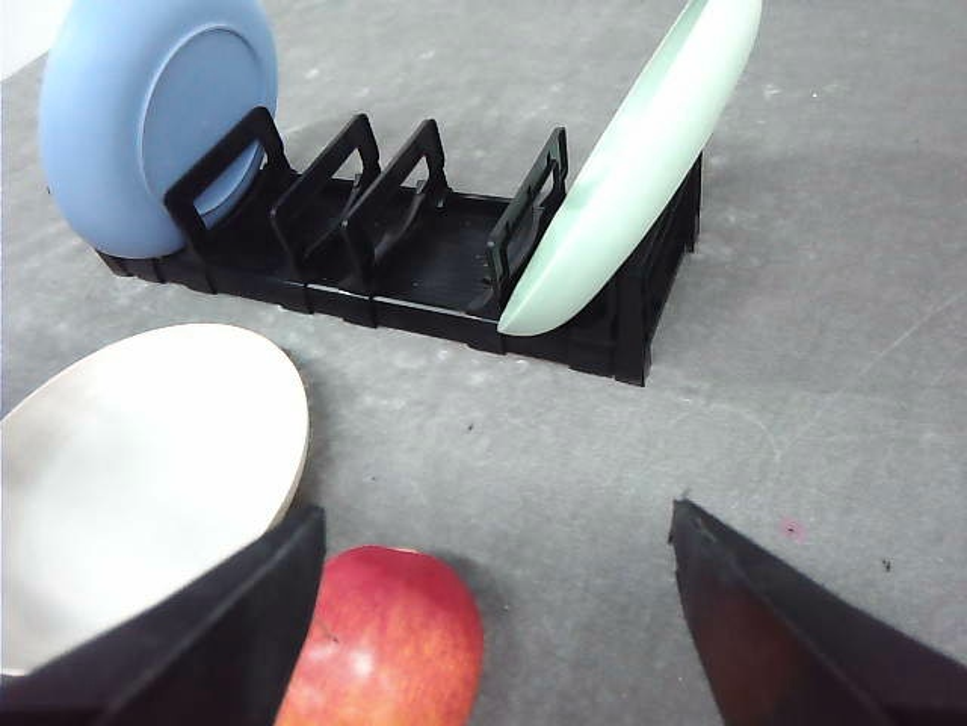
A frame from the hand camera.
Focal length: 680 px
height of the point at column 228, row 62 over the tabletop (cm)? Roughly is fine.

around 12 cm

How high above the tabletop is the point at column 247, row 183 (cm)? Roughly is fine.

around 4 cm

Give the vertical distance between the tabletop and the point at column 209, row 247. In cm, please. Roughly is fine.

around 3 cm

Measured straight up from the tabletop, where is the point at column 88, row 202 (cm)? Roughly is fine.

around 10 cm

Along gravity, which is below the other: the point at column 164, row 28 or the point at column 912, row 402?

the point at column 912, row 402

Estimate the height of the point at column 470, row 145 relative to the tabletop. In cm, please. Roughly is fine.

around 0 cm

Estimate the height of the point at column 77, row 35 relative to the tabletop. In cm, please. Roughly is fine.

around 18 cm

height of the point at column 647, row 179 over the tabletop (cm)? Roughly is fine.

around 14 cm

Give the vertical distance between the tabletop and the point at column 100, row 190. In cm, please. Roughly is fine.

around 10 cm

